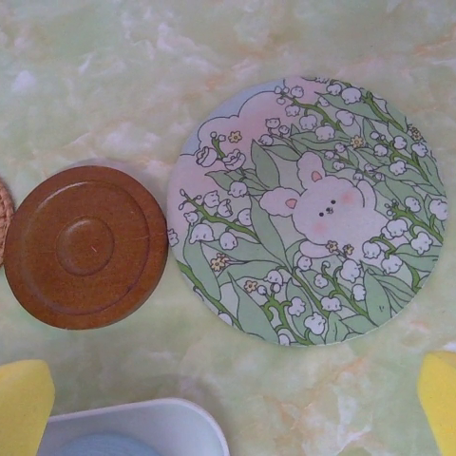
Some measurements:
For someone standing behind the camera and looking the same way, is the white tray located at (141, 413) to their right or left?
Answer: left
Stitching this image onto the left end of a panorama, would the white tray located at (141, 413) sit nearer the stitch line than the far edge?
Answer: no
